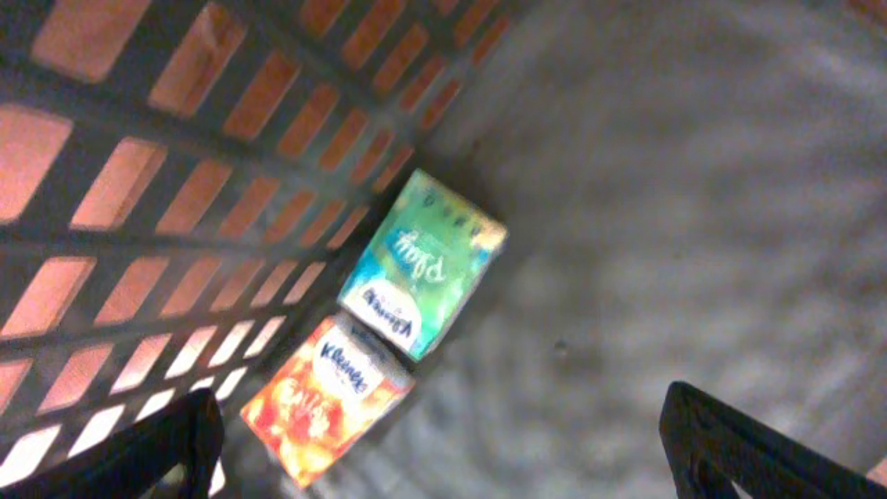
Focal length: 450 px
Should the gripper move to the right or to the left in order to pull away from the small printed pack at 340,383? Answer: right
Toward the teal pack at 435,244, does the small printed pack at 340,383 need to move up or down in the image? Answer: up
